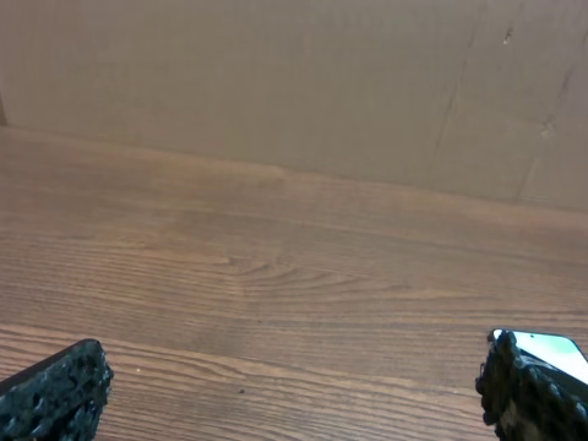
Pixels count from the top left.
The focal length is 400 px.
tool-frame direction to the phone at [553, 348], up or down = down
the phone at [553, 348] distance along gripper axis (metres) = 0.187
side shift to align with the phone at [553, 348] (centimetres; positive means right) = +21.6
